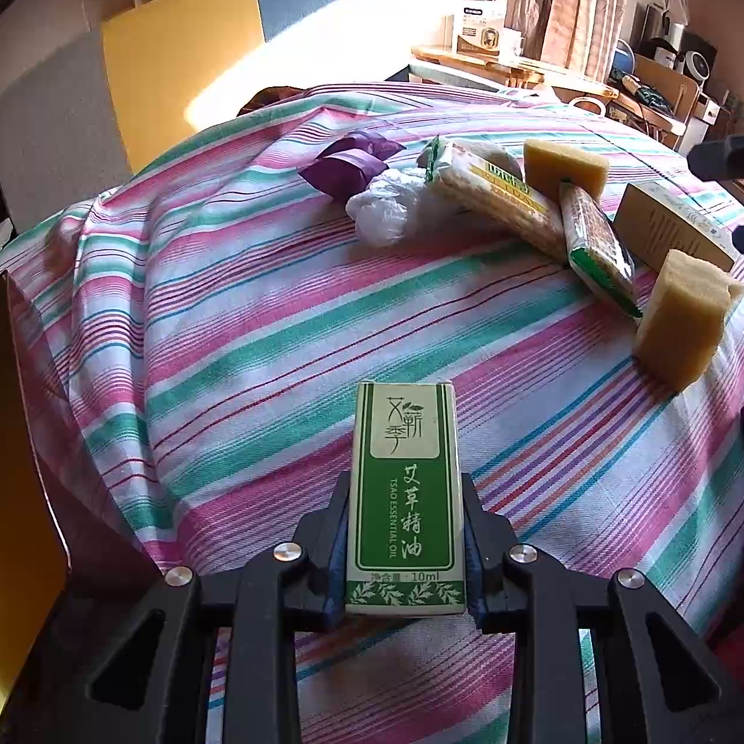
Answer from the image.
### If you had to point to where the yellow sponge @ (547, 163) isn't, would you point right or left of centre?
left

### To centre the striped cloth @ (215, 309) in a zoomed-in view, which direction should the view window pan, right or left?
left

